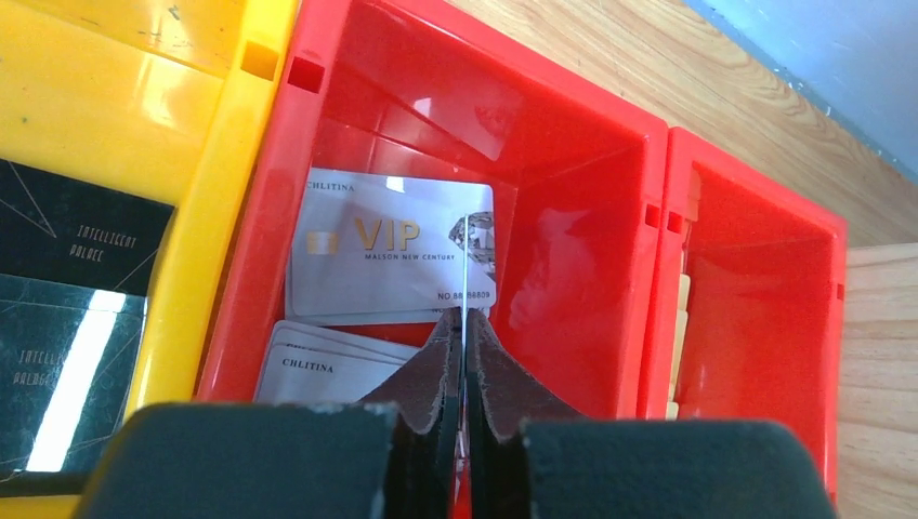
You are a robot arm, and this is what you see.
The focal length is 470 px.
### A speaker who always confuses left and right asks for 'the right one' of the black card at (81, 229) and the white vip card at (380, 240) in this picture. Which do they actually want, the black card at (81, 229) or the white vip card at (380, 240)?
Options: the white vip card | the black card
the black card

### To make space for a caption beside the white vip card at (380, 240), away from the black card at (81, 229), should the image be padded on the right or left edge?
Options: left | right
right

